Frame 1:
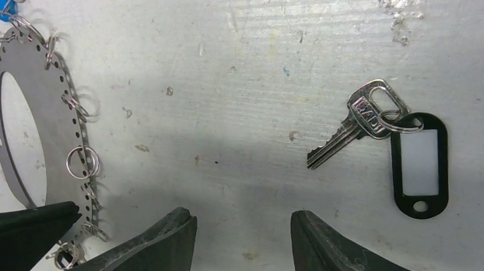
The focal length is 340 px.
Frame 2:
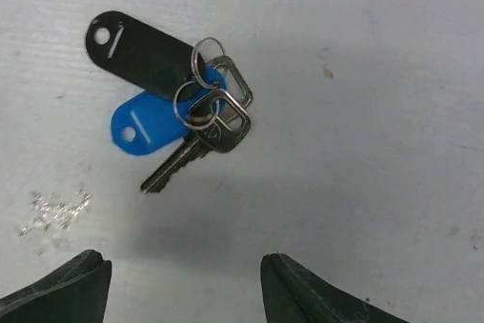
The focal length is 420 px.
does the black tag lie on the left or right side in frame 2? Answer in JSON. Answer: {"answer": "left"}
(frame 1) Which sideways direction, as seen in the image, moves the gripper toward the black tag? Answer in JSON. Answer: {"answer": "right"}
